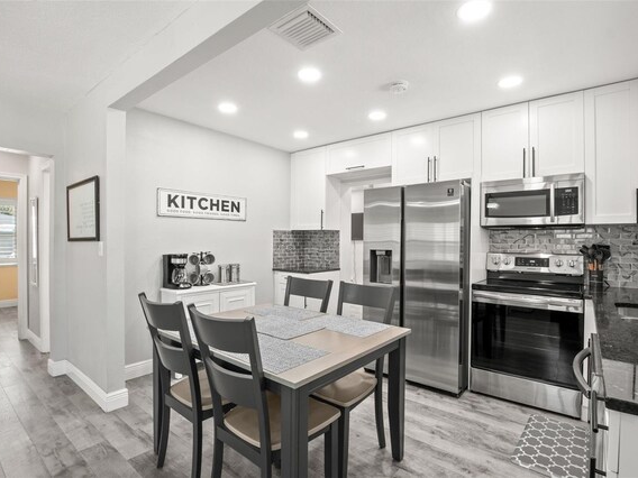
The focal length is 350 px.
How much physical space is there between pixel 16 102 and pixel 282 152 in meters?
2.75

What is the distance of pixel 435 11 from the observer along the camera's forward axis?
183cm

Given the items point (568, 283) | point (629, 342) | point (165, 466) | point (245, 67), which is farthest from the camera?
point (568, 283)

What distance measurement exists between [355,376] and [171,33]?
2.24 m

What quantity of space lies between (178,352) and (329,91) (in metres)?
2.24

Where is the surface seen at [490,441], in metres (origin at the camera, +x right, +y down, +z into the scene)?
(1.12, 1.32, 2.28)

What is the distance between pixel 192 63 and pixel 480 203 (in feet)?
8.45

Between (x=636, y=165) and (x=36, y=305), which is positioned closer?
(x=636, y=165)

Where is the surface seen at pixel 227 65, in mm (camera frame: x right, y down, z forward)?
(-637, -1211, 2476)

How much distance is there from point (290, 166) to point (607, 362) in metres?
4.32

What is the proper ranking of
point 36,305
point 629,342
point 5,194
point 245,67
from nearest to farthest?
point 629,342, point 245,67, point 36,305, point 5,194

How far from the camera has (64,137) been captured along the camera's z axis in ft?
10.9

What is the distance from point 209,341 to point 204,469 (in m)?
1.08

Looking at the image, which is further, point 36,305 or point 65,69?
point 36,305

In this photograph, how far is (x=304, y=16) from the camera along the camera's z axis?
1834 mm

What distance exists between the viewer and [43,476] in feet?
6.40

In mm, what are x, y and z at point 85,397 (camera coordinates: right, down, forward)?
(-1889, 1291, 2897)

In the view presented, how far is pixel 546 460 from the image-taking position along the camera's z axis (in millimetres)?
2063

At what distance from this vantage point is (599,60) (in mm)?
2305

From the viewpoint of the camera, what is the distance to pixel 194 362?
5.52ft

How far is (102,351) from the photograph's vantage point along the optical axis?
2757mm

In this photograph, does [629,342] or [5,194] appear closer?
[629,342]

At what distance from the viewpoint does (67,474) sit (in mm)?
1963
